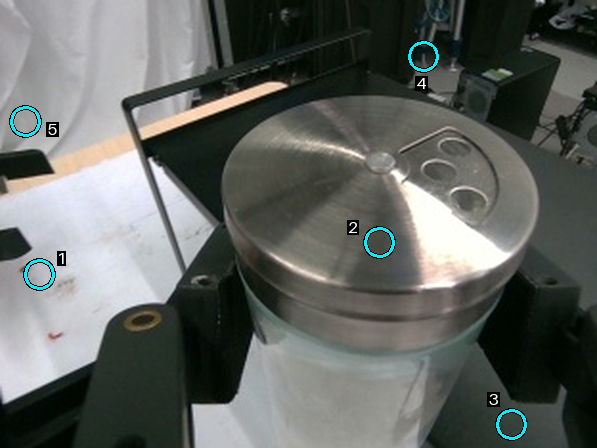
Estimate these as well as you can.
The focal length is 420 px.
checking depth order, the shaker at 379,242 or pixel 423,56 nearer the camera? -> shaker at 379,242
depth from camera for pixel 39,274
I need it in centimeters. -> 40.5
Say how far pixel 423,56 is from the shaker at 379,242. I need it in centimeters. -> 250.2
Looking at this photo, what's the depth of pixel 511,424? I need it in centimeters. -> 14.3
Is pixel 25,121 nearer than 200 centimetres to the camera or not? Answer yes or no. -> Yes.
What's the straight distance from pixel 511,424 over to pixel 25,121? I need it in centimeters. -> 182.6
